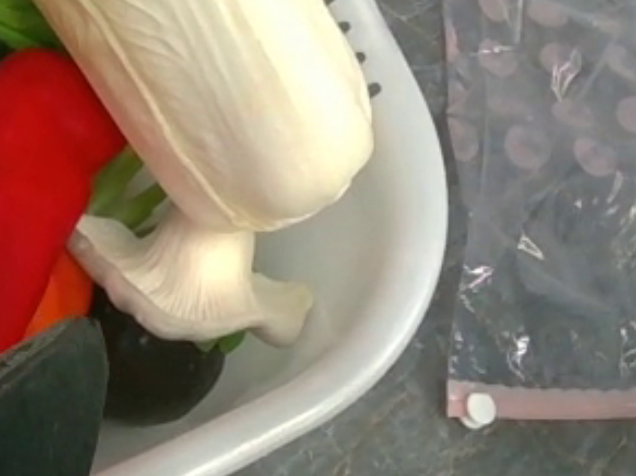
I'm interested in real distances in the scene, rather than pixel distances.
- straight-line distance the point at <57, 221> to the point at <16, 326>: 0.034 metres
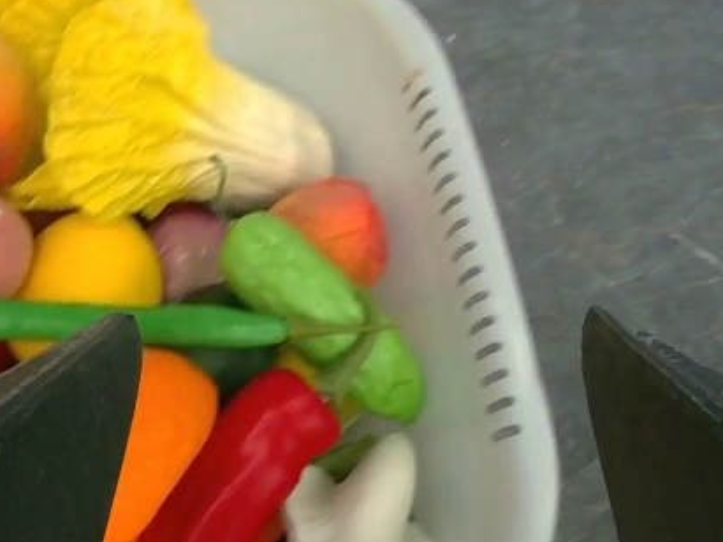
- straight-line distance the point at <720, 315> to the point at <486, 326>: 0.294 metres
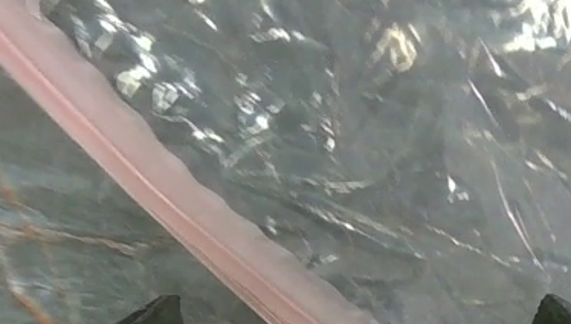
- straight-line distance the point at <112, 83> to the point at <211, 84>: 0.025 metres
